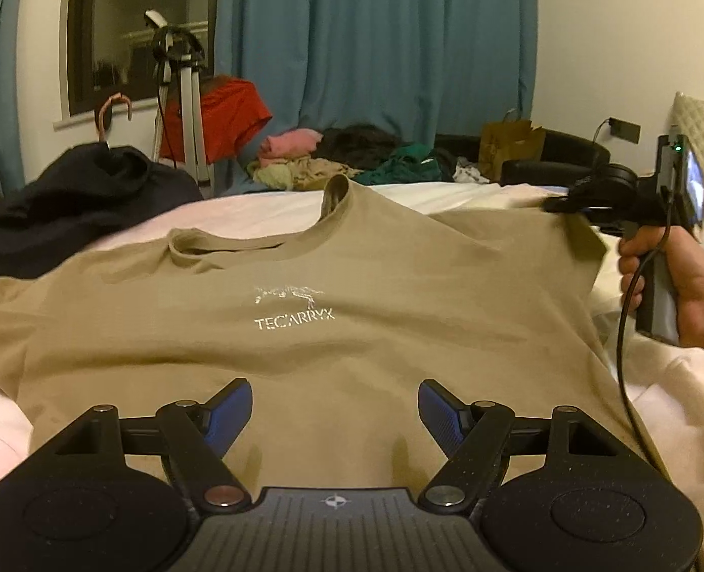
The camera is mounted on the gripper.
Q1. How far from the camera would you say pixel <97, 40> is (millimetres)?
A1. 1205 mm.

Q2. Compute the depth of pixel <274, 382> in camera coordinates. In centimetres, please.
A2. 24.5 cm.

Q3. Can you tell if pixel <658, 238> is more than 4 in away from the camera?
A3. Yes.

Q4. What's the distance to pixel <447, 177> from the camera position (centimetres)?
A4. 122.0 cm.

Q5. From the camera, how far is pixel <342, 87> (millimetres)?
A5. 1442 mm.

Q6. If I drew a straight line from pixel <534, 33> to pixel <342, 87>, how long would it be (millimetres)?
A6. 1209 mm.

